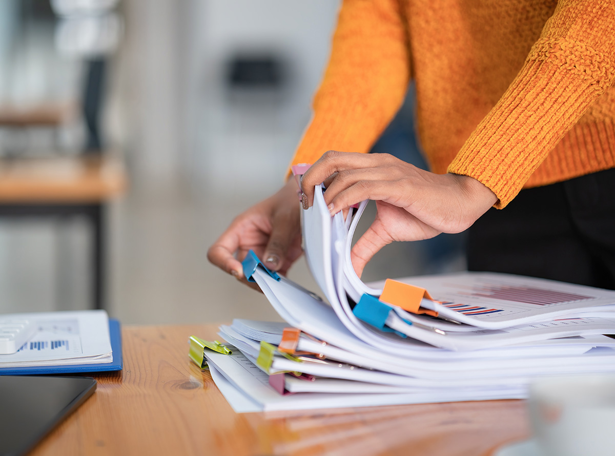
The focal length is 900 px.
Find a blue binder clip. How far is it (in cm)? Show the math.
Location: (374, 313)
Edges: (359, 301), (406, 336)
Span in the image = √((406 - 359)² + (336 - 301)²) = 59 px
Physical span ≈ 4.3 cm
Depth = focal length × physical span / span in the image = 900 × 4.3 / 59 = 65.6 cm
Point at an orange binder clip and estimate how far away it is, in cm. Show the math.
Location: (406, 296)
Edges: (384, 288), (437, 312)
Span in the image = √((437 - 384)² + (312 - 288)²) = 58 px
Physical span ≈ 4.3 cm
Depth = focal length × physical span / span in the image = 900 × 4.3 / 58 = 66.7 cm
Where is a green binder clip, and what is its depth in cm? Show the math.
Location: (269, 356)
Edges: (258, 355), (302, 361)
Span in the image = √((302 - 258)² + (361 - 355)²) = 44 px
Physical span ≈ 3.1 cm
Depth = focal length × physical span / span in the image = 900 × 3.1 / 44 = 63.4 cm
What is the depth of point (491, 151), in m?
0.762
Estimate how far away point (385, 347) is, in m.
0.648
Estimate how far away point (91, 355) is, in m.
0.740
